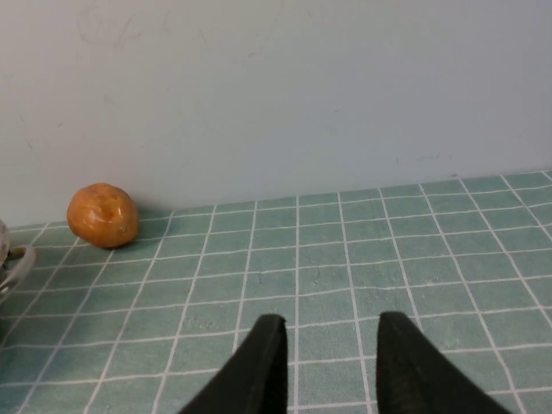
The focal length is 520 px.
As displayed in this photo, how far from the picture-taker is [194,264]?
51.3 centimetres

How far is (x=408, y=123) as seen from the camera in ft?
1.882

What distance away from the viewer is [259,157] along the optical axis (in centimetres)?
59.5

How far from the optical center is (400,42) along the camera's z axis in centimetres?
53.2

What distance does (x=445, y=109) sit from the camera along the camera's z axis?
0.565 metres

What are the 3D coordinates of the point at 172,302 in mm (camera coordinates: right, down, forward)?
(-90, 83, 461)

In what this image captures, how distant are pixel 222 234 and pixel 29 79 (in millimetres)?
250

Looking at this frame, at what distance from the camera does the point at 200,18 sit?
525mm

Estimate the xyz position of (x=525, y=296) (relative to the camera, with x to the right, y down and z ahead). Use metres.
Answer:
(0.200, 0.072, 0.407)

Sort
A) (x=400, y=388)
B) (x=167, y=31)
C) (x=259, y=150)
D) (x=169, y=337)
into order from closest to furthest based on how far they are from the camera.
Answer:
(x=400, y=388) < (x=169, y=337) < (x=167, y=31) < (x=259, y=150)

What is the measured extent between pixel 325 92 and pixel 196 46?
14.0 centimetres

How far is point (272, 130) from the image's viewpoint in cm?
58.0

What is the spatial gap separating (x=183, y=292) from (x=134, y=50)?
0.821 ft

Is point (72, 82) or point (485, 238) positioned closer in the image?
point (485, 238)

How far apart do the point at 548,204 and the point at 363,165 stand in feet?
0.660

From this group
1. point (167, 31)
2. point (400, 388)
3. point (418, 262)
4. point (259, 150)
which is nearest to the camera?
point (400, 388)

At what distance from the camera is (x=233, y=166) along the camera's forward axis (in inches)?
23.64

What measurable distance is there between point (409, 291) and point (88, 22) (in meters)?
0.398

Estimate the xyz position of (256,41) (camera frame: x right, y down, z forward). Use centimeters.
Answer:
(-2.0, -16.7, 53.4)

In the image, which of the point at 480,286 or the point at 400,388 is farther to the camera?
the point at 480,286

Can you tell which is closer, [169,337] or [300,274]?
[169,337]

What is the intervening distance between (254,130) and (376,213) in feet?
0.532

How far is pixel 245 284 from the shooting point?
0.471m
